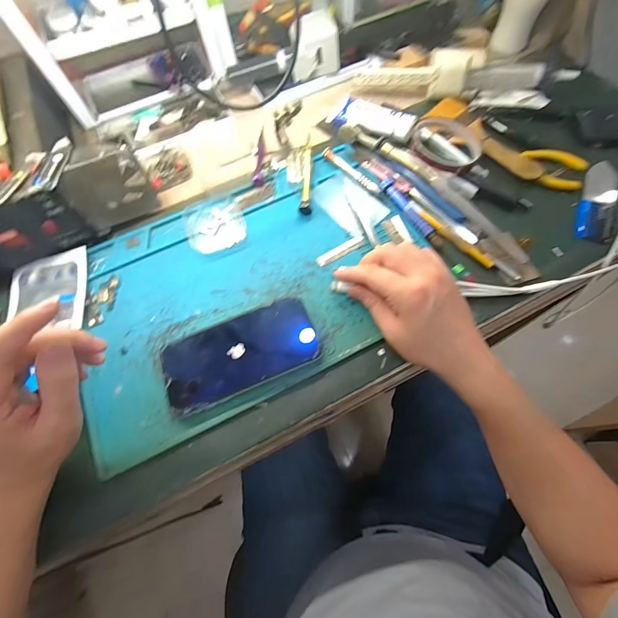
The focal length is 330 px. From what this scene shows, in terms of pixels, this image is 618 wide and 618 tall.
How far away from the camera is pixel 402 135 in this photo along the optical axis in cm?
40.1

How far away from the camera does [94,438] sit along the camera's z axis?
0.291 meters

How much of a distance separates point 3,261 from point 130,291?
13.5 cm

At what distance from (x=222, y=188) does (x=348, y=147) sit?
0.547ft

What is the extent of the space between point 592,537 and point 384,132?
0.449 m

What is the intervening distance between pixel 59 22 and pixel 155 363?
41.4 centimetres

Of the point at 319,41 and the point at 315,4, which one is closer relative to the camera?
the point at 319,41

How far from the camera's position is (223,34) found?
17.42 inches

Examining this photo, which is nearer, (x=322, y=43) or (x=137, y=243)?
(x=137, y=243)

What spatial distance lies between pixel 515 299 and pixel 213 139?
1.375 feet

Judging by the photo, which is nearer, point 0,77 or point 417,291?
point 417,291

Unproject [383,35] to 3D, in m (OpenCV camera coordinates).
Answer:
(0.110, -0.406, 0.483)

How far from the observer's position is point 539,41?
0.464m

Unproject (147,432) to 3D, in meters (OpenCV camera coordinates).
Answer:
(-0.144, 0.110, 0.289)

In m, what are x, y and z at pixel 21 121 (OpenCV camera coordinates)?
(-0.300, -0.196, 0.340)

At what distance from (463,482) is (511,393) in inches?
10.52

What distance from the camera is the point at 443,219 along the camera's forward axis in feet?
1.195

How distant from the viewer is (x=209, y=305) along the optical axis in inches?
13.39

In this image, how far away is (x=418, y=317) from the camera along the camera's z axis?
0.263m

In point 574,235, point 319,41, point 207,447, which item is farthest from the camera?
point 319,41

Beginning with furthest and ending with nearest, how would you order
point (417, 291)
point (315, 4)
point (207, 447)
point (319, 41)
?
1. point (315, 4)
2. point (319, 41)
3. point (207, 447)
4. point (417, 291)

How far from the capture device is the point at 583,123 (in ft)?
1.310

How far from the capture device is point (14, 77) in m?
0.367
